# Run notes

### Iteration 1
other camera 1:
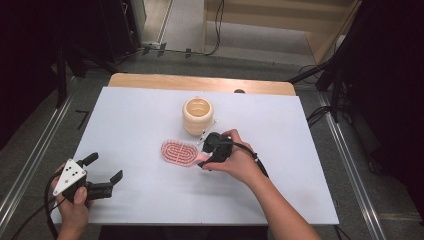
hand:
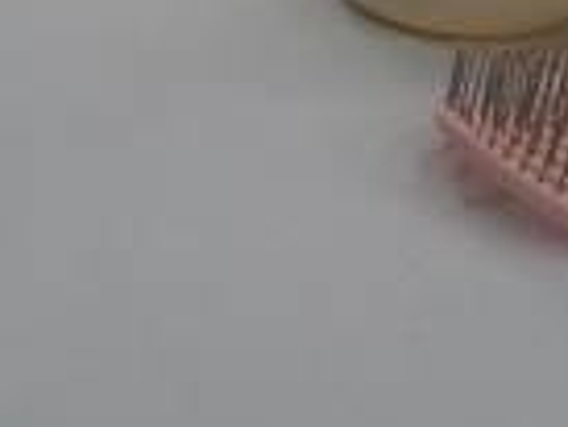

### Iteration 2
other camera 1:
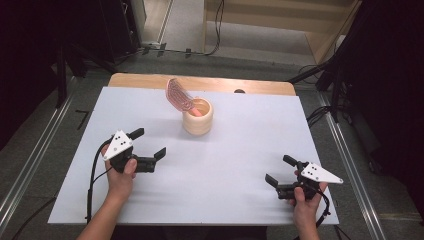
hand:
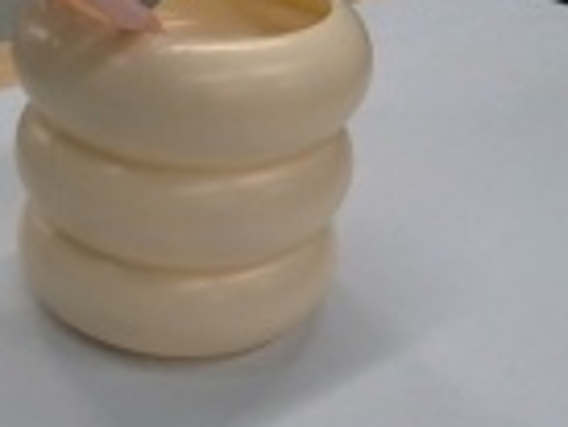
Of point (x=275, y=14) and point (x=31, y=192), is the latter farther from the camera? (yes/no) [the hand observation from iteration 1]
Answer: no
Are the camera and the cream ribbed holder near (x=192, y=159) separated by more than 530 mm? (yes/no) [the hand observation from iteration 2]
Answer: no
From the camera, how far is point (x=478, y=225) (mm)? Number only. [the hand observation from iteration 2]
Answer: 365
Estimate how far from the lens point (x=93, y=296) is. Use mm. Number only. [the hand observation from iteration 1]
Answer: 211
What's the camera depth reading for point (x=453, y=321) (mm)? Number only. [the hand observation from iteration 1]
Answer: 214
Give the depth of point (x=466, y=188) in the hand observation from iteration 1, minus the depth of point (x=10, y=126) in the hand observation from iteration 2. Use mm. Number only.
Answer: -128
